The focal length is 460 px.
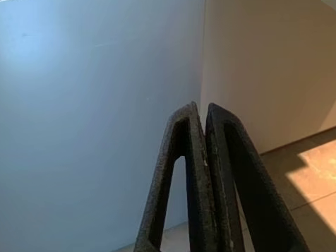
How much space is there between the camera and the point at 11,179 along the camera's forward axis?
3.023ft

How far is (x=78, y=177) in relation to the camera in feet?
3.29

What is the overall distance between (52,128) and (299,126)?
811 millimetres

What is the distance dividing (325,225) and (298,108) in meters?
0.35

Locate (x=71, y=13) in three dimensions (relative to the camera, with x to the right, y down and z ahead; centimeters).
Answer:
(-15.8, -18.1, 75.1)

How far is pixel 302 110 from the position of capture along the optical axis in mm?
1365

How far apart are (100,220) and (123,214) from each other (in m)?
0.06

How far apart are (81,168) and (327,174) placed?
872mm

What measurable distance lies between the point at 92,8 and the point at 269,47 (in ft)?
1.72

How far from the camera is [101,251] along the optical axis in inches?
48.43

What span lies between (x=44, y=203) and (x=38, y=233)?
103mm

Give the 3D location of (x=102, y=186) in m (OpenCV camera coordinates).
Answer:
(-0.152, 0.140, 1.057)

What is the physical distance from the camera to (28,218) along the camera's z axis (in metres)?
1.02

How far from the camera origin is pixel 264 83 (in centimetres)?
121.2

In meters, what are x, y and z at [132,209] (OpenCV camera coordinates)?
(-0.091, 0.213, 1.166)

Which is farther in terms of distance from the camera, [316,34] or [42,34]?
[316,34]

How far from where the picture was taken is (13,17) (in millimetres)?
710

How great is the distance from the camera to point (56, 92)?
0.83m

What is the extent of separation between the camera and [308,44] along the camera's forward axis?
3.885ft
